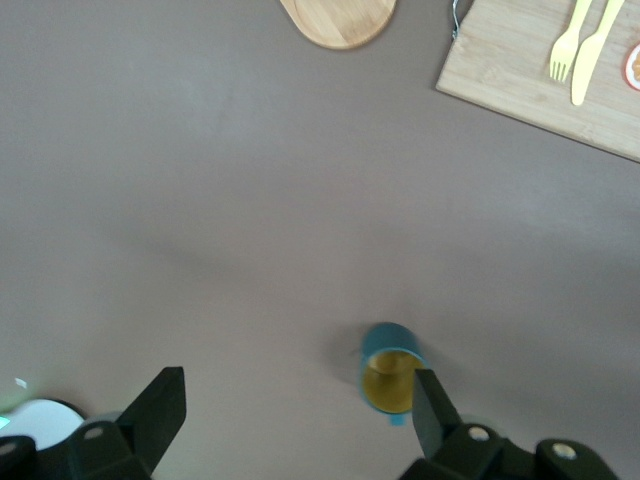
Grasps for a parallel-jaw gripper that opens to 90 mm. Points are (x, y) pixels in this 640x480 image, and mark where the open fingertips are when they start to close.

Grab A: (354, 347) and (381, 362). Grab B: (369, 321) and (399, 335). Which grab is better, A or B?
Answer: A

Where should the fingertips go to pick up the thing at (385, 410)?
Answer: [[349, 352], [387, 362]]

